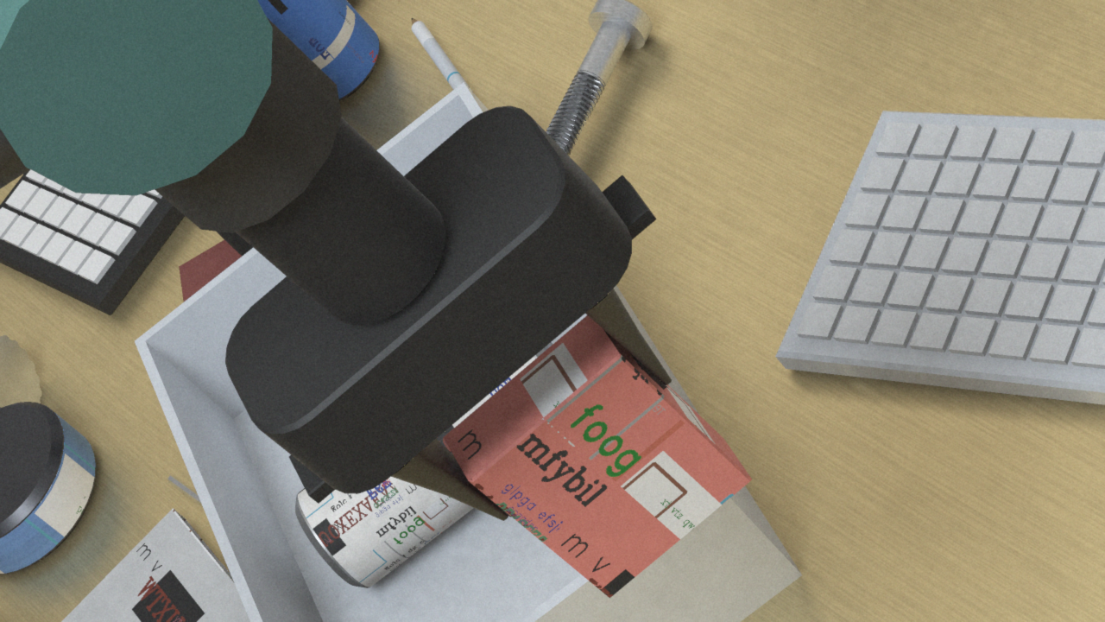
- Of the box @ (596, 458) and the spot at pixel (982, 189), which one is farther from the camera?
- the spot at pixel (982, 189)
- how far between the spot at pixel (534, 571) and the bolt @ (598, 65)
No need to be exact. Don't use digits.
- one foot
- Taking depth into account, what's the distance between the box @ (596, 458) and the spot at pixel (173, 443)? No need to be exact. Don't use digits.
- two feet
